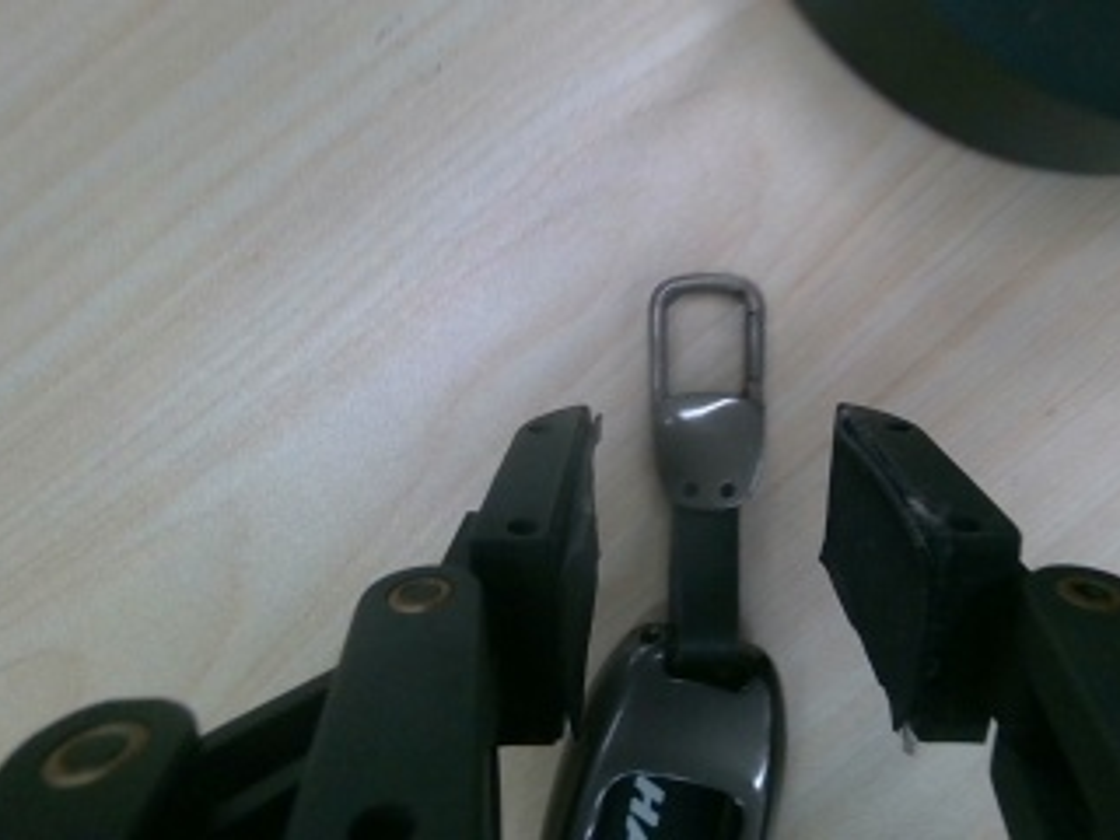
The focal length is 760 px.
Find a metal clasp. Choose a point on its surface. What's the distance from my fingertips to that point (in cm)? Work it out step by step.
Where the fingertips would meet: pixel (705, 470), depth ~ 11.4 cm
Metal clasp: pixel (705, 425), depth ~ 13.9 cm
Ahead = object depth - fingertip depth = 13.9 - 11.4 = 2.5 cm
Right of the fingertips ~ 0.2 cm
Down from the fingertips ~ -0.7 cm
Straight-line distance = sqrt(ahead**2 + right**2 + down**2) = sqrt(2.5**2 + 0.2**2 + (-0.7)**2) = 2.6 cm
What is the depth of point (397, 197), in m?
0.139
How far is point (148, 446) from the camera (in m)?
0.140
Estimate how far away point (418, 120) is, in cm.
13.7
